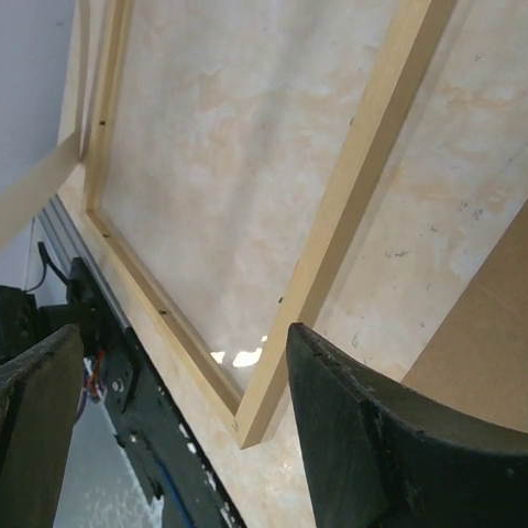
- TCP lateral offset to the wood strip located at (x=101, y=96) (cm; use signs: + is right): -9.0
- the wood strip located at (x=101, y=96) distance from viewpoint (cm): 47.4
